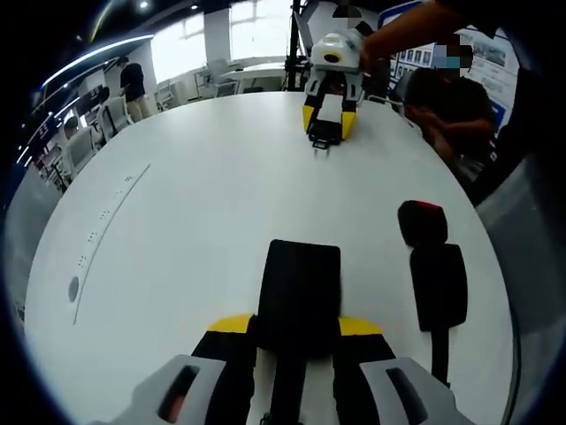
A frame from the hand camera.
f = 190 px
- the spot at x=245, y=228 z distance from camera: 7 inches.
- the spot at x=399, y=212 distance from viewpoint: 7 inches.
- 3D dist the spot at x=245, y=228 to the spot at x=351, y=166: 6 inches.
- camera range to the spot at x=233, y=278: 6 inches.
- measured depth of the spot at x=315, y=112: 11 inches.
